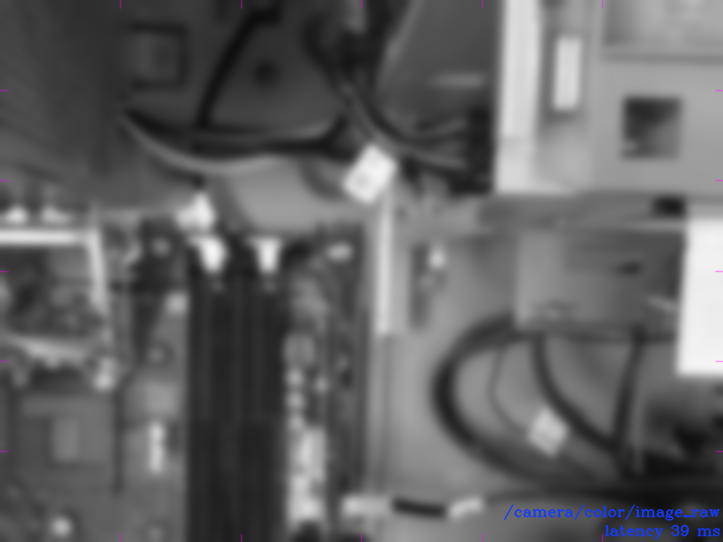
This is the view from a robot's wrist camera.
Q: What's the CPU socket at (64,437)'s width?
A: 1.6 inches.
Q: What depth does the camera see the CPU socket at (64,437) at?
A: 11.4 inches.
